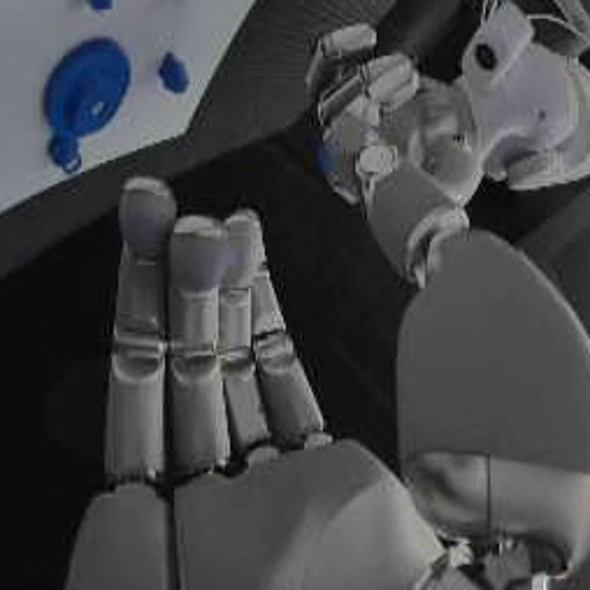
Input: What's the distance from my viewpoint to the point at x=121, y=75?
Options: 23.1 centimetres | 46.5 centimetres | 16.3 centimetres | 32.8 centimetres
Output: 16.3 centimetres
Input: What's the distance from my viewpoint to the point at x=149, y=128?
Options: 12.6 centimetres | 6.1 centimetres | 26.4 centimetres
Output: 26.4 centimetres
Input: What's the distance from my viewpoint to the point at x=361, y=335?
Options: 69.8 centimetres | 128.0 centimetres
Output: 128.0 centimetres
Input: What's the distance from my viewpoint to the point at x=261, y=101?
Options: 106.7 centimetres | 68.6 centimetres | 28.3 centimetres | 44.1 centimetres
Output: 44.1 centimetres
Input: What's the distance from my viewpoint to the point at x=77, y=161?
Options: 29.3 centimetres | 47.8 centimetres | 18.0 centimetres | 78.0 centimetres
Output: 18.0 centimetres
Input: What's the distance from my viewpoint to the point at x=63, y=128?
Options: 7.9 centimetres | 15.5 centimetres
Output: 15.5 centimetres
